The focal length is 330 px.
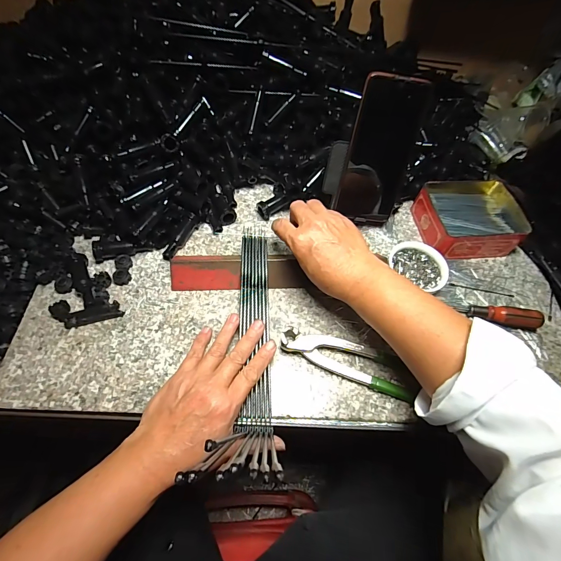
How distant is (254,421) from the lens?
12.79 inches

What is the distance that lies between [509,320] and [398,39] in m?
0.499

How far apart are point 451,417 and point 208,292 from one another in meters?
0.276

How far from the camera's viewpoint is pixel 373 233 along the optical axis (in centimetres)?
47.0

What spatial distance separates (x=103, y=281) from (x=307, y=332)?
243 millimetres

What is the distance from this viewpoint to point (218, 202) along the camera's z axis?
46.0cm

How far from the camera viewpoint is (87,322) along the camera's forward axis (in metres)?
0.365

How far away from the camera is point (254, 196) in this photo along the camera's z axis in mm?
488

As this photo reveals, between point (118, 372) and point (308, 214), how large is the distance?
25.6cm

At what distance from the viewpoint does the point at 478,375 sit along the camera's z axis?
240mm

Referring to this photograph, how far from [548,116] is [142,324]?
2.263 feet

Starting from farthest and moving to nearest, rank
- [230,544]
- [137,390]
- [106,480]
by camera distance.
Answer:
[230,544] → [137,390] → [106,480]

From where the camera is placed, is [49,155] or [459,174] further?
[459,174]

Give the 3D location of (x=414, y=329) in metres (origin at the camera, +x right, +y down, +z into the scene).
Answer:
(0.114, 0.042, 0.284)

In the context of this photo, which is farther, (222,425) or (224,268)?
(224,268)

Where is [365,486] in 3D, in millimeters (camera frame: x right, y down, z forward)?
(113, 274, 443)

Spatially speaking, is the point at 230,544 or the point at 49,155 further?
the point at 230,544

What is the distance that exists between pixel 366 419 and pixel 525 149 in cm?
57.3

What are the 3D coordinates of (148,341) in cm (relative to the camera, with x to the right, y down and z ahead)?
(-14.3, 6.7, 36.1)

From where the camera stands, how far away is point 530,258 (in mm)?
465

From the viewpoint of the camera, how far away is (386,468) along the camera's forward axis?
1.397 feet

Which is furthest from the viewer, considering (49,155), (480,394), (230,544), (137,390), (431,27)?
(431,27)

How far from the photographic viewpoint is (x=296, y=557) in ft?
1.237
